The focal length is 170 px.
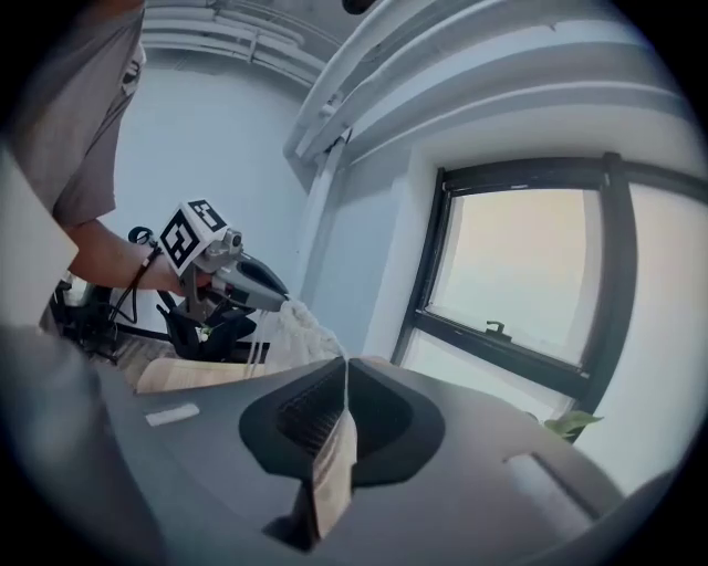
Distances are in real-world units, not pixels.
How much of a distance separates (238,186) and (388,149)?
122.9cm

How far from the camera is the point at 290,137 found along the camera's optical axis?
3.456 feet

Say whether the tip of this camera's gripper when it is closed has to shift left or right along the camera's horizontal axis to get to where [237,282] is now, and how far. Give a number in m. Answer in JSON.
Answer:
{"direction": "left", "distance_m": 0.138}

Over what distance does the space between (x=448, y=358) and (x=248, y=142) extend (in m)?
2.176

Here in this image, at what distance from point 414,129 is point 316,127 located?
77.6 cm

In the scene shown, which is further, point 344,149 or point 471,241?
point 344,149

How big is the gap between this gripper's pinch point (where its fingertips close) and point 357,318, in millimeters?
753

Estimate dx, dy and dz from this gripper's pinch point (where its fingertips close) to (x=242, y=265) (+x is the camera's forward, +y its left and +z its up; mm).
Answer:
(117, 157, 75)

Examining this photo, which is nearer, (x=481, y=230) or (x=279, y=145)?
(x=481, y=230)

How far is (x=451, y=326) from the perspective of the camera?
713 millimetres

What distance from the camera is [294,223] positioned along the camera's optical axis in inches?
58.04

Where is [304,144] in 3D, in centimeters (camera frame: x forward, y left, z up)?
(120.3, 42.1, 120.3)

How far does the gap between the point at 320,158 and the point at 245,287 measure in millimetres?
1462

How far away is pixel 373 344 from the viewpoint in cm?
80.6

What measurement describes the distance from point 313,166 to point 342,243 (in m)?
0.988

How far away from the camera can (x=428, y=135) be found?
61.2 centimetres

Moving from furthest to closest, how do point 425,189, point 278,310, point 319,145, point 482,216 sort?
point 319,145 → point 425,189 → point 482,216 → point 278,310

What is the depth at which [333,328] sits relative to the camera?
102.7cm

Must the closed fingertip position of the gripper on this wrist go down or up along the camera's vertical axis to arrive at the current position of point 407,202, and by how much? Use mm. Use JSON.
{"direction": "up", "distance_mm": 428}

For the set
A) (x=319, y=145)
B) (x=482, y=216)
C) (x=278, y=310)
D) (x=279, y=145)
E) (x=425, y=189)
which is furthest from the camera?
(x=279, y=145)

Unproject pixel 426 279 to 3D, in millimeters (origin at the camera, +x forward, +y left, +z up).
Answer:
(859, -397, 9)

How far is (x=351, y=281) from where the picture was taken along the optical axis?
95.9 centimetres

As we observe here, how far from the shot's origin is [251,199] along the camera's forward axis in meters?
1.235

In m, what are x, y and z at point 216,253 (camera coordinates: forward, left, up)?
(0.179, 0.175, 0.035)

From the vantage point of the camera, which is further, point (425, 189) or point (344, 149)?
point (344, 149)

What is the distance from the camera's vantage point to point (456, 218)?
80.2 cm

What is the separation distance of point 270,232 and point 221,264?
1.376m
